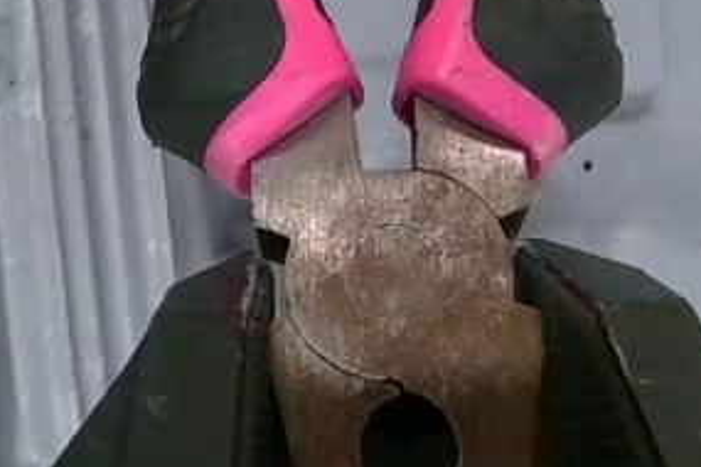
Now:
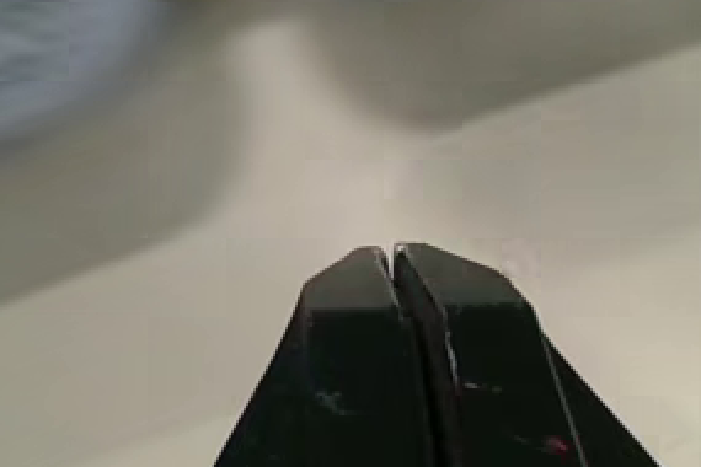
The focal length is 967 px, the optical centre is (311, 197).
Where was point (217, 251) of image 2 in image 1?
out of view
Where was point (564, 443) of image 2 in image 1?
on the gripper
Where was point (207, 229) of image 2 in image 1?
out of view
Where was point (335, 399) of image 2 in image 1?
on the gripper
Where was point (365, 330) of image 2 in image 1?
on the gripper
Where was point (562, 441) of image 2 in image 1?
on the gripper
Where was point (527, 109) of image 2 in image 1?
out of view
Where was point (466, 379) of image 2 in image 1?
on the gripper
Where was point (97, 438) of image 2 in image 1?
out of view
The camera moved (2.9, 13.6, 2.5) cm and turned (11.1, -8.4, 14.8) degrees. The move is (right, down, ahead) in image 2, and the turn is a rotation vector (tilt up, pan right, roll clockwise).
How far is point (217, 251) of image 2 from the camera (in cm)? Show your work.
Same point in image 1: out of view, so can't triangulate
Depth ≈ 11.3 cm
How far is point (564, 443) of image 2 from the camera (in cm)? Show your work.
Same point in image 1: it moves with the camera, so can't triangulate
Depth ≈ 6.5 cm
